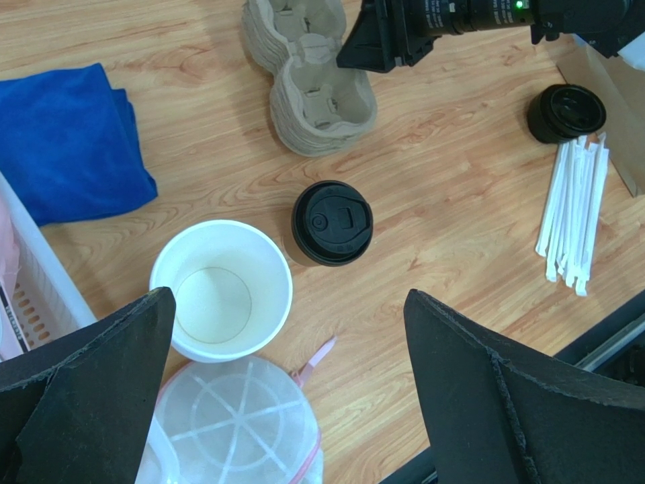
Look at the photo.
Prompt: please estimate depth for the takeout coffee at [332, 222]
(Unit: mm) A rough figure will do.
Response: Around 440 mm.

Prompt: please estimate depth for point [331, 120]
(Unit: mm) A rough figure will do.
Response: Around 538 mm.

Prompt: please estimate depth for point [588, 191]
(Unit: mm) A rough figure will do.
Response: Around 720 mm.

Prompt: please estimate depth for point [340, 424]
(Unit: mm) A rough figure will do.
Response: Around 503 mm.

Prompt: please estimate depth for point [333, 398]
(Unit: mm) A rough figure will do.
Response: Around 508 mm.

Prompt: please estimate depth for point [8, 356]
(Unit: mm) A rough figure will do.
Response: Around 345 mm.

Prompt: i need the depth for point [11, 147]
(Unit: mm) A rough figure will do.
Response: Around 416 mm.

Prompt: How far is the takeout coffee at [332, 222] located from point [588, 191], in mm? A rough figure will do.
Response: Around 501 mm.

